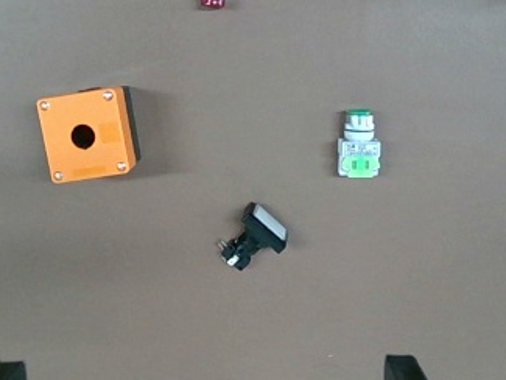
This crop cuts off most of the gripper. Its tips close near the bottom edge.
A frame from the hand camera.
> Would the gripper still be short of the orange box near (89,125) after advancing 20cm in the direction it points? Write 1 for yes and 0 for no.
1
> gripper has to go right for the orange box? Write 1 for yes and 0 for no.
0
> In the tool frame, what's the up/down move from the current aim to the orange box (centimetres)?
4.6cm up in the wrist view.
